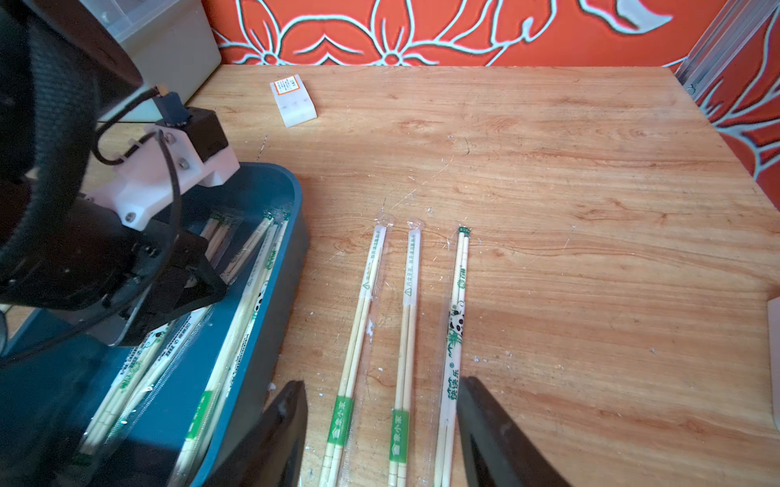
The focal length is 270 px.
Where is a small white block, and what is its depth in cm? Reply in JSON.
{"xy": [291, 95], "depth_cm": 40.7}
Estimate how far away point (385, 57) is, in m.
0.480
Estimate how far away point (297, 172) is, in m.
0.342
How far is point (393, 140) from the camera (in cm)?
36.3
